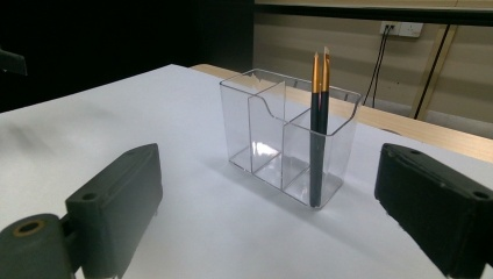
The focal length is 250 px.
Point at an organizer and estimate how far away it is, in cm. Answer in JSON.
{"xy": [271, 137], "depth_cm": 23.7}
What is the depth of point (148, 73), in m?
0.616
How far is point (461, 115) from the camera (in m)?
1.222
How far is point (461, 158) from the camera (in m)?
0.294
